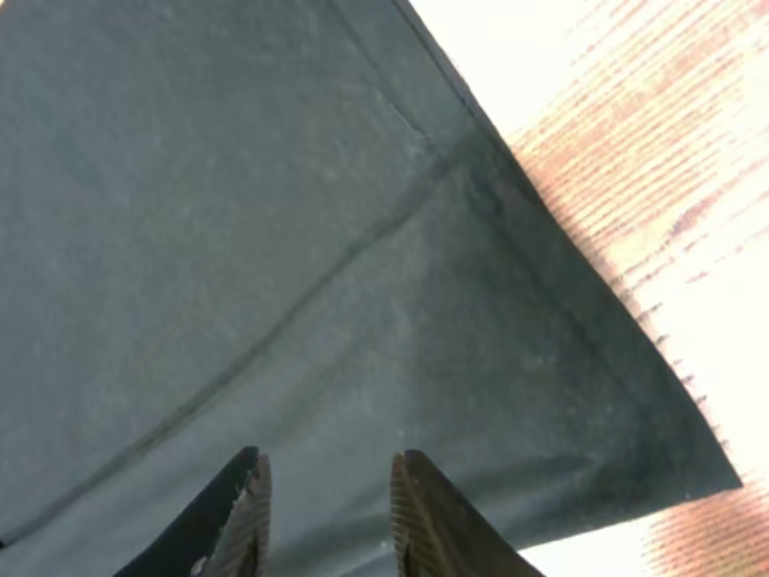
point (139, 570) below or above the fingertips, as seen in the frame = Below
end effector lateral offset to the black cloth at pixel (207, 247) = Left 2.2in
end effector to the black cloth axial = 5.7in
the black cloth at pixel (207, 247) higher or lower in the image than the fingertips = Higher
